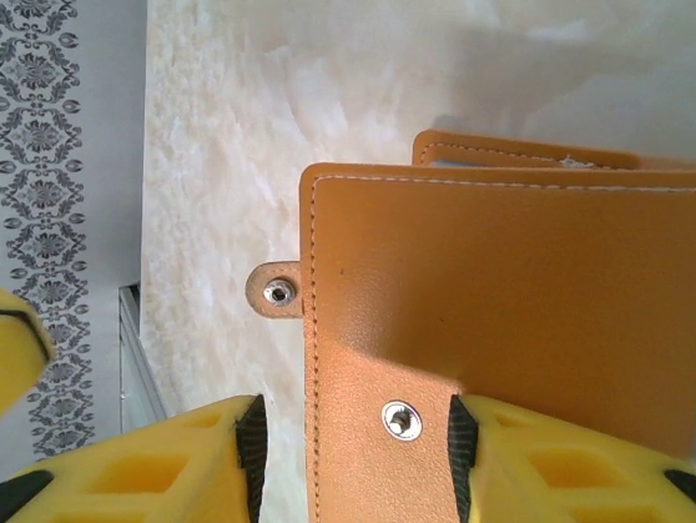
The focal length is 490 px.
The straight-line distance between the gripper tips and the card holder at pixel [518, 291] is 38 mm.
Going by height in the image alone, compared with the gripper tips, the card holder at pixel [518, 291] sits higher.
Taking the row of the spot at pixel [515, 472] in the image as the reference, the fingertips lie above it.
